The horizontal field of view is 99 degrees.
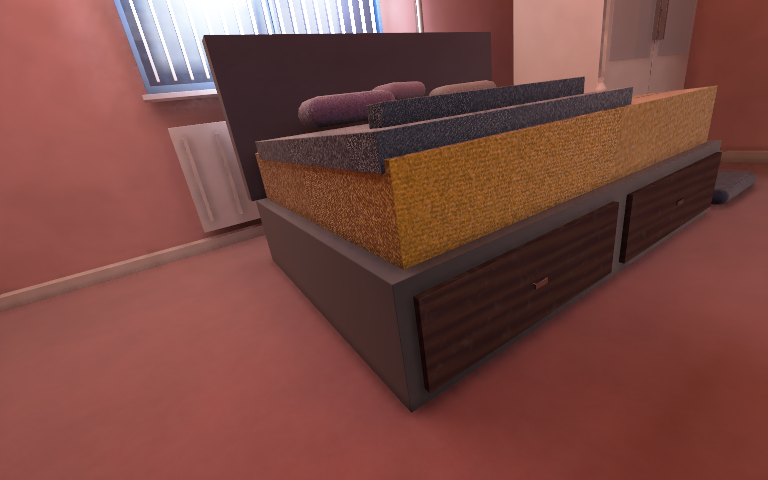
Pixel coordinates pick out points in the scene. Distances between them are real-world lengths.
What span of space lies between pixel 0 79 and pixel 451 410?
2745 millimetres

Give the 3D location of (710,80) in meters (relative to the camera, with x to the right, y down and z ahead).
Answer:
(2.610, -1.275, 2.615)

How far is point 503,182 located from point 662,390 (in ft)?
2.127

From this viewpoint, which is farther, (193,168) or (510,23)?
(510,23)

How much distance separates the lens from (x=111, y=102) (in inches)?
79.28

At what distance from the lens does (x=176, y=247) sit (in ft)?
7.548

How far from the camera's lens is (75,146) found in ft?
6.474

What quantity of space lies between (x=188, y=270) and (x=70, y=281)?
69.0 cm

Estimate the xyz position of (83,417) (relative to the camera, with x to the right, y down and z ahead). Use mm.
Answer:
(-923, 545, 1005)

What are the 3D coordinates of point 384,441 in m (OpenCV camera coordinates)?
(0.001, 0.486, 0.789)

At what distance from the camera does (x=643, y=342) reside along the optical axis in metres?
0.966

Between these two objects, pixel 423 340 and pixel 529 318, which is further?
pixel 529 318

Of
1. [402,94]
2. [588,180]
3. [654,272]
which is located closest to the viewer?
[588,180]

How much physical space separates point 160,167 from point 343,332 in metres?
1.913

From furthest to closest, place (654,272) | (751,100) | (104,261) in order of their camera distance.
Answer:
(751,100) → (104,261) → (654,272)

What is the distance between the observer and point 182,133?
2.091 metres

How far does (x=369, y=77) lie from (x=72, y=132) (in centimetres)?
181.6

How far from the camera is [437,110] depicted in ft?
2.942

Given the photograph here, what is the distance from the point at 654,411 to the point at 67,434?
157.0 cm

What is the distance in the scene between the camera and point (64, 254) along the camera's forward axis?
2058mm

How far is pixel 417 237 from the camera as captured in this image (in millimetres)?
779

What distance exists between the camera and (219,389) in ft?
3.394

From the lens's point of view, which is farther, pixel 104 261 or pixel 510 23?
pixel 510 23
